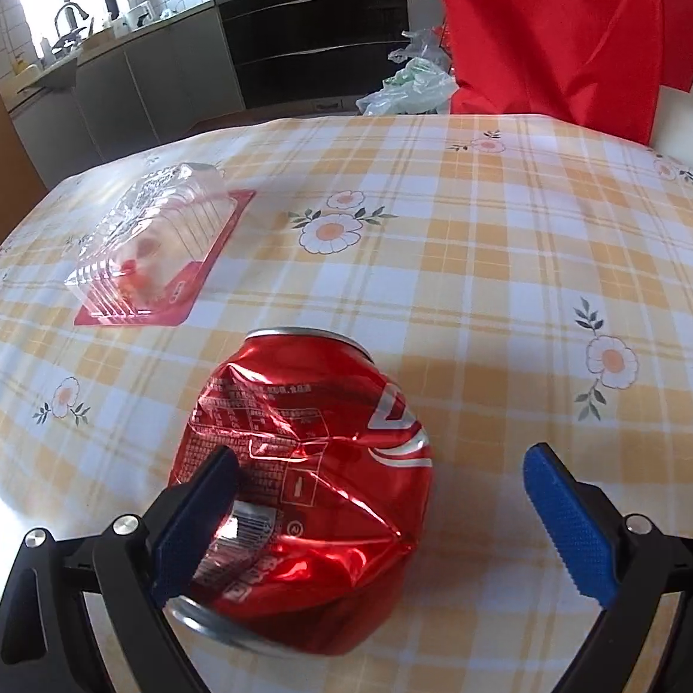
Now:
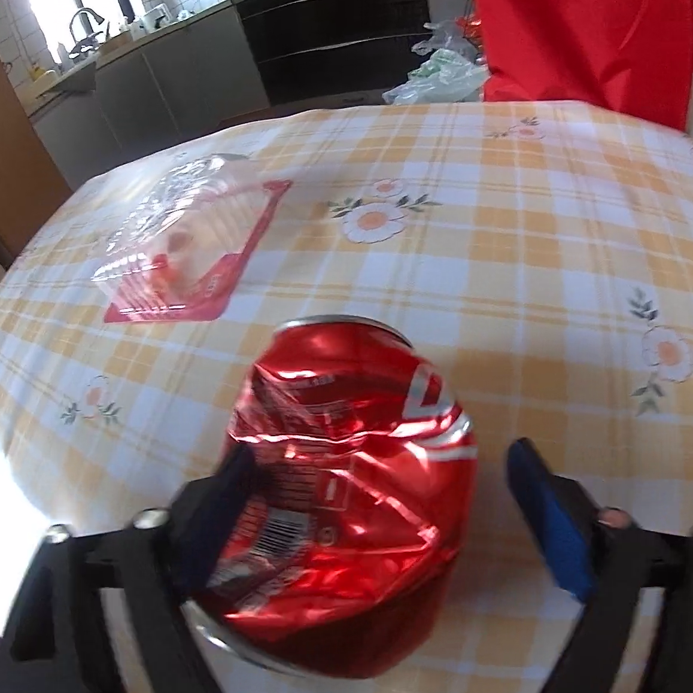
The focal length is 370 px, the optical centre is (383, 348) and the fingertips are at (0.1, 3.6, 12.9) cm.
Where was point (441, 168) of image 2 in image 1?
[400, 180]
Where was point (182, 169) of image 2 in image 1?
[152, 176]
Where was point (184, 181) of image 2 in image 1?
[154, 188]
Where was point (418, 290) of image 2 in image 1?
[369, 300]
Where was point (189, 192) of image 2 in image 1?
[158, 201]
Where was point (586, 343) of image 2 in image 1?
[529, 352]
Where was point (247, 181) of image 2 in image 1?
[214, 189]
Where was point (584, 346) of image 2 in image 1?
[527, 355]
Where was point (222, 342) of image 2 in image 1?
[185, 346]
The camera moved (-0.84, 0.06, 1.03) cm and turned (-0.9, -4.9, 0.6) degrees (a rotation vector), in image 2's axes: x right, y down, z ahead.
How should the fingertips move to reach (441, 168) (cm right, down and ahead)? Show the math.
Match in image 1: (400, 180)
Lens distortion: too large to triangulate
Depth ≈ 23.7 cm
Right of the camera ≈ 4.1 cm
Down from the camera ≈ -12.7 cm
Offset = (right, down, depth) − fingertips = (4.1, -12.7, 23.7) − (0.1, 3.6, 12.9) = (4.0, -16.3, 10.8) cm
Would closing now pinch that exact spot? no
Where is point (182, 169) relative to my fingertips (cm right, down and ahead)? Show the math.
Match in image 1: (152, 176)
Lens distortion: too large to triangulate
Depth ≈ 22.6 cm
Right of the camera ≈ -15.3 cm
Down from the camera ≈ -13.6 cm
Offset = (right, down, depth) − fingertips = (-15.3, -13.6, 22.6) − (0.1, 3.6, 12.9) = (-15.4, -17.2, 9.7) cm
Would closing now pinch that exact spot? no
